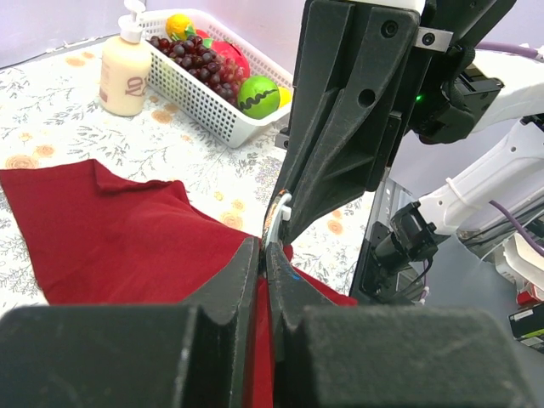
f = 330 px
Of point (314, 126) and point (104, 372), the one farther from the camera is point (314, 126).
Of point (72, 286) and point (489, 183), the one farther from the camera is point (489, 183).
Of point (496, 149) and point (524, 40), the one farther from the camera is point (524, 40).
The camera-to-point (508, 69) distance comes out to thirty centimetres.
